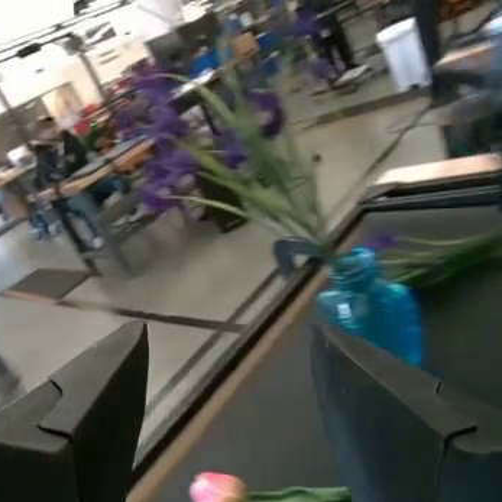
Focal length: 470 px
gripper tip distance to the blue vase at (368, 304)	35.8 cm
the tulip at (216, 489) observed depth	41.1 cm
up/down move to align with the tulip at (216, 489) (tool frame)	down 27.0 cm
